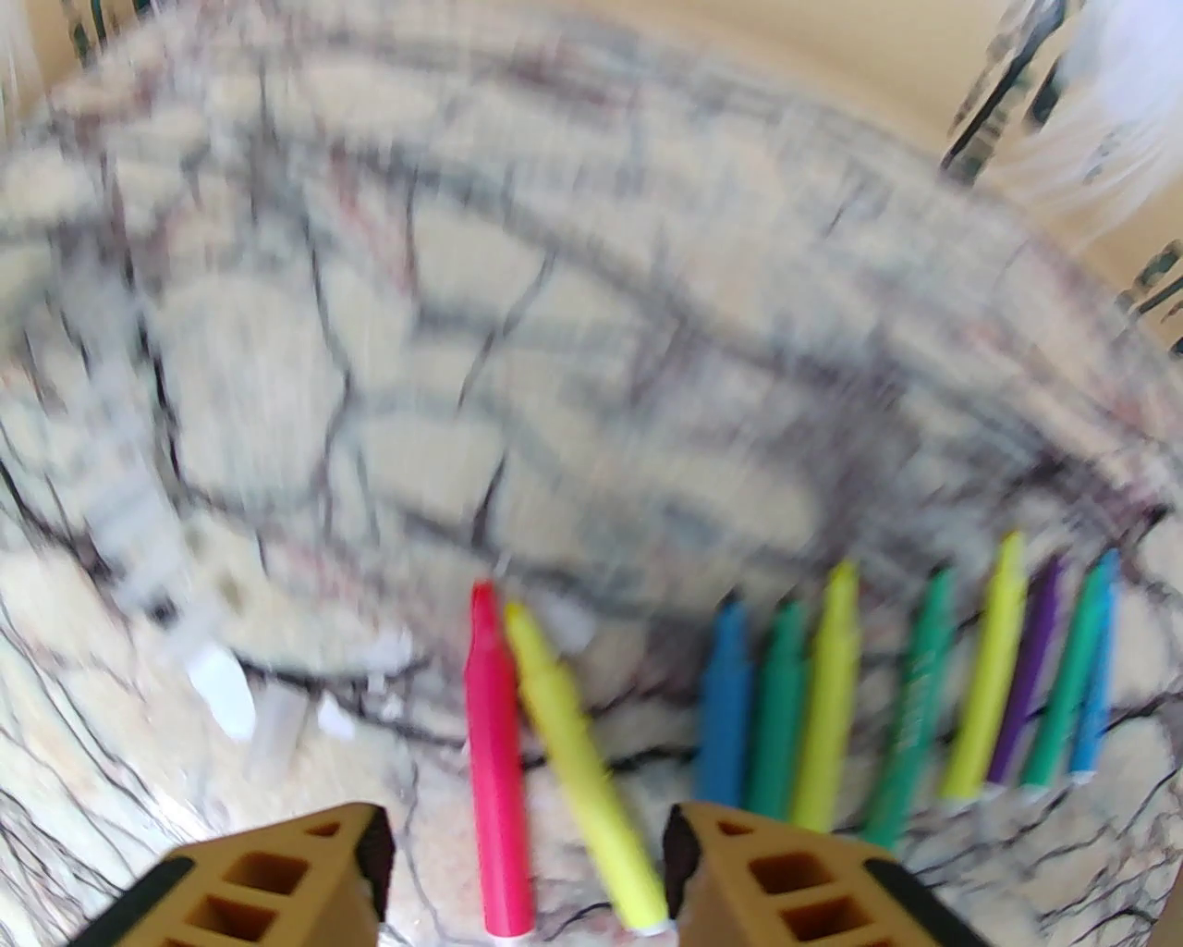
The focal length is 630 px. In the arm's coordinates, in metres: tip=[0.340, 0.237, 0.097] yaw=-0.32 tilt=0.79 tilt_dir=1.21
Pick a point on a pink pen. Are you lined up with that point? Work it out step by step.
Pink pen: at (494, 741)
Going straight down, the gripper lands at: (530, 733)
Gap right in the picture ≈ -0.011 m
Gap up in the picture ≈ -0.002 m
Picture right, in the arm's axes = (cos(yaw), sin(yaw)) = (cos(-0.32), sin(-0.32)) = (0.949, -0.315)
Picture up, in the arm's axes = (-sin(yaw), cos(yaw)) = (0.315, 0.949)
Move = gap right × picture right + gap up × picture up = -0.011 × (0.949, -0.315) + (-0.002) × (0.315, 0.949) = (-0.011, 0.002) m
Target = tip + move = (0.340, 0.237) + (-0.011, 0.002) = (0.329, 0.239) m
Length of the move = √((-0.011)² + 0.002²) = 0.011 m
Lined up (within 0.02 m)? 0.011 < 0.02, so yes
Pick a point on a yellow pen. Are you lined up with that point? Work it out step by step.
Yellow pen: at (578, 750)
Going straight down, the gripper lands at: (530, 733)
Gap right in the picture ≈ 0.014 m
Gap up in the picture ≈ -0.005 m
Picture right, in the arm's axes = (cos(yaw), sin(yaw)) = (cos(-0.32), sin(-0.32)) = (0.949, -0.315)
Picture up, in the arm's axes = (-sin(yaw), cos(yaw)) = (0.315, 0.949)
Move = gap right × picture right + gap up × picture up = 0.014 × (0.949, -0.315) + (-0.005) × (0.315, 0.949) = (0.012, -0.009) m
Target = tip + move = (0.340, 0.237) + (0.012, -0.009) = (0.352, 0.228) m
Length of the move = √(0.012² + (-0.009)²) = 0.015 m
Lined up (within 0.02 m)? 0.015 < 0.02, so yes
